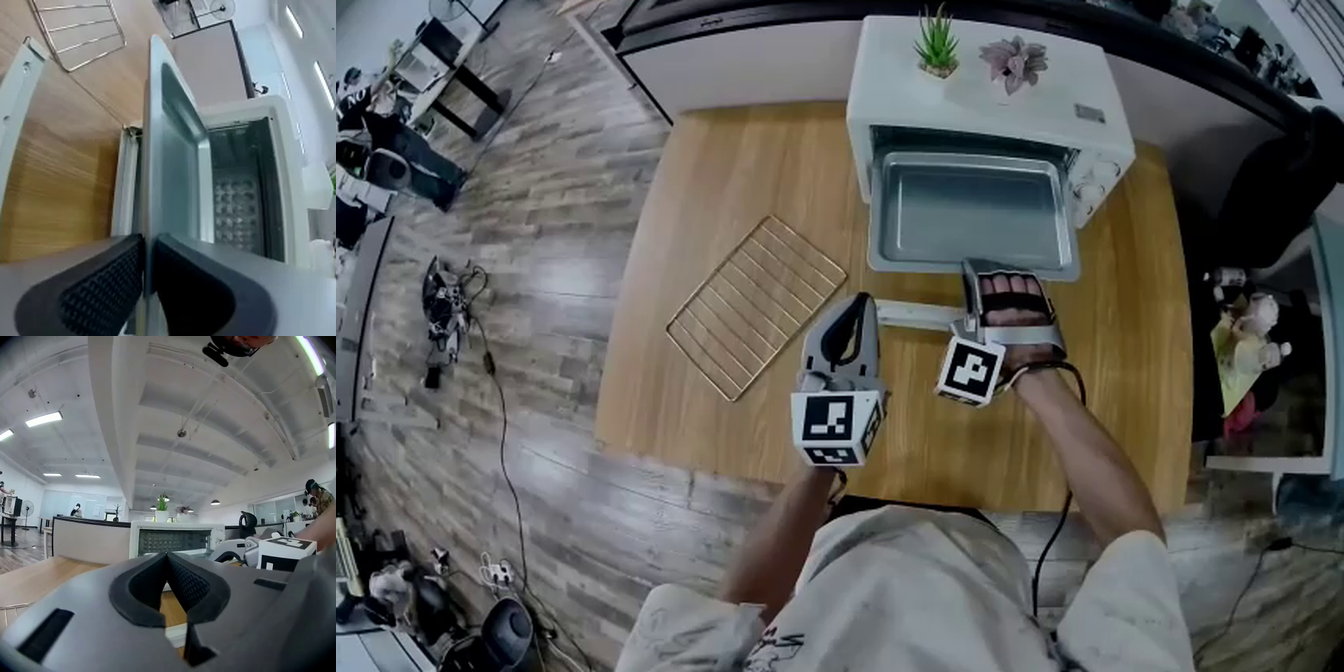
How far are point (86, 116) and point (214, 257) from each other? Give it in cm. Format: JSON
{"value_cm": 25.6}
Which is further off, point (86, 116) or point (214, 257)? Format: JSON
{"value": "point (86, 116)"}
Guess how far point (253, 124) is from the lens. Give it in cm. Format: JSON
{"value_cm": 27.2}
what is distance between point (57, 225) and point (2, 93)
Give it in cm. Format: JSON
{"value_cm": 15.9}
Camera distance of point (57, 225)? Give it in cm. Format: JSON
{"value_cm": 21.9}
